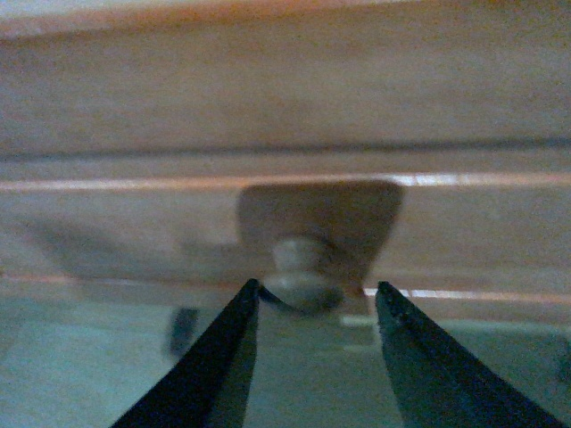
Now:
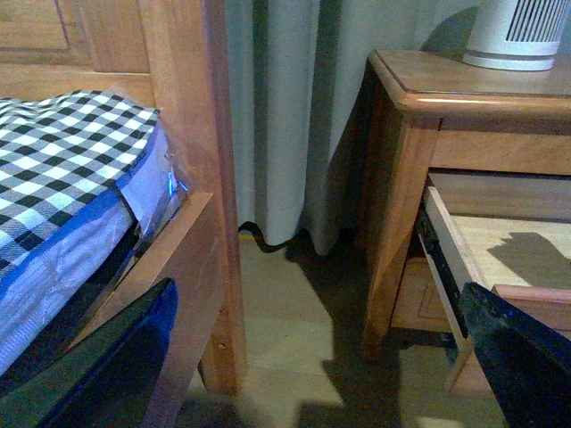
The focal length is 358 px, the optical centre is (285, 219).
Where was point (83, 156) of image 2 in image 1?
out of view
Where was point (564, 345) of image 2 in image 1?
on the gripper
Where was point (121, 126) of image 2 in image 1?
out of view
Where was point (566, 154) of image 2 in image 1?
out of view
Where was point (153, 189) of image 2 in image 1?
out of view
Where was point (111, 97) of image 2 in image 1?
out of view
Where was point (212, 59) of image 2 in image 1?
out of view
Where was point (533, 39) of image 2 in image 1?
out of view
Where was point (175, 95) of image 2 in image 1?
out of view
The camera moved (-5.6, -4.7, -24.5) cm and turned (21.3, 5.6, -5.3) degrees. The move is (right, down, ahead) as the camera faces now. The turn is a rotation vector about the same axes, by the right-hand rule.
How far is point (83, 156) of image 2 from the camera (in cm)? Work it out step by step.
In image 1: out of view, so can't triangulate
Depth by eye ≈ 25.5 cm
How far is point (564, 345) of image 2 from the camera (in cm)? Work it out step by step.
In image 1: it moves with the camera, so can't triangulate
Depth by eye ≈ 7.4 cm
